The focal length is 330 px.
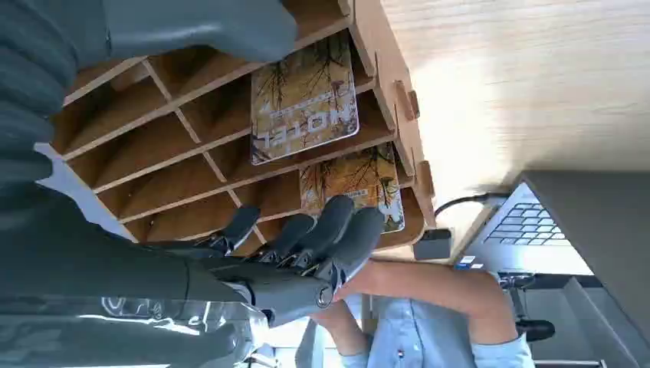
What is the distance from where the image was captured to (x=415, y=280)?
0.508 metres

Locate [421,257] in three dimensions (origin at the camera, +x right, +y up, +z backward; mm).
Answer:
(140, -105, -484)

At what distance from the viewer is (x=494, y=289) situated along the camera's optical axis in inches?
20.85

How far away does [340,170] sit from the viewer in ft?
0.710

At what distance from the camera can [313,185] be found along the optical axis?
0.724 feet

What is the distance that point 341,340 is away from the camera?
68.1 cm

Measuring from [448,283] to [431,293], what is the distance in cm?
3.1

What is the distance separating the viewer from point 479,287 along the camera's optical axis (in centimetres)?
52.1

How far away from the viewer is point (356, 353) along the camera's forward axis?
68.9cm

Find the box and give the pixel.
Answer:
(153, 146)

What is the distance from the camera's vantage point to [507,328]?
1.762 ft

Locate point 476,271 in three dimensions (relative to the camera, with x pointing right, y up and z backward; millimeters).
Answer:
(243, -137, -533)
